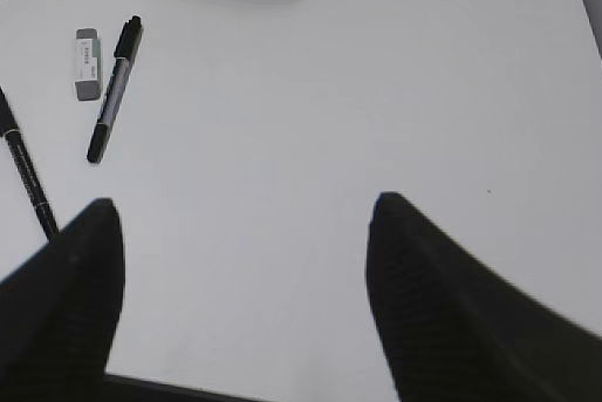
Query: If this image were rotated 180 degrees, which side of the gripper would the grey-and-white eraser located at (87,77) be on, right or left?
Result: Right
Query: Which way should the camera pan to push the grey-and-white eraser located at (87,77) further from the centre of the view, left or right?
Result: Right
